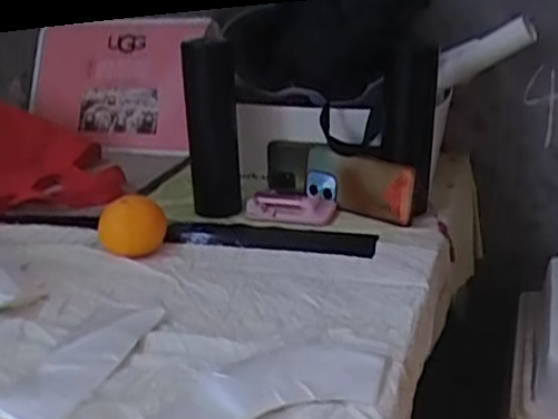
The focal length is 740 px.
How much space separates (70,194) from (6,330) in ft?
1.13

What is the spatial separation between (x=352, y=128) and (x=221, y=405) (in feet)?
1.45

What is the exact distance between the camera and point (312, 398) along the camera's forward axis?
0.58m

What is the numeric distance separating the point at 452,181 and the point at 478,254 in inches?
6.89

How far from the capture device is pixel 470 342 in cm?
120.0

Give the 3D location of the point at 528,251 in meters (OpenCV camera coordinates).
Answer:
(0.363, 0.061, 1.081)

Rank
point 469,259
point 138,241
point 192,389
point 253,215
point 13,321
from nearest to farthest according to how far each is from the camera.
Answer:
point 192,389
point 13,321
point 138,241
point 253,215
point 469,259

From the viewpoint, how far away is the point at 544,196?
41.28 inches

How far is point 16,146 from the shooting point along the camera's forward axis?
104.0 centimetres

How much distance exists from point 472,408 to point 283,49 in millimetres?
677

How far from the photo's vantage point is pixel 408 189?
85.5cm

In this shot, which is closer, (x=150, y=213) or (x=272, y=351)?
(x=272, y=351)

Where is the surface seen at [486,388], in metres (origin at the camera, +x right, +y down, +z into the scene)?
(0.345, 0.298, 1.238)

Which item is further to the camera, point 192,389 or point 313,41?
point 313,41

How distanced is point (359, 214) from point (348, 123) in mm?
111

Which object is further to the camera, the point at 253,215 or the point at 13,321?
the point at 253,215

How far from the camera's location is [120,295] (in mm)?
737

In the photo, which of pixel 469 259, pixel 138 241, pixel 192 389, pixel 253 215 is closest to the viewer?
pixel 192 389

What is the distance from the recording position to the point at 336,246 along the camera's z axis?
810 millimetres

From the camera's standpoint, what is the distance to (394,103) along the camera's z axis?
860 millimetres

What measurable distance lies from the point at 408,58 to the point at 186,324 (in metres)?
0.37

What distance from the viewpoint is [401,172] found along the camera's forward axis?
853 millimetres

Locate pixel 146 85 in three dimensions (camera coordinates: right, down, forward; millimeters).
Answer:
(-207, -194, 1153)
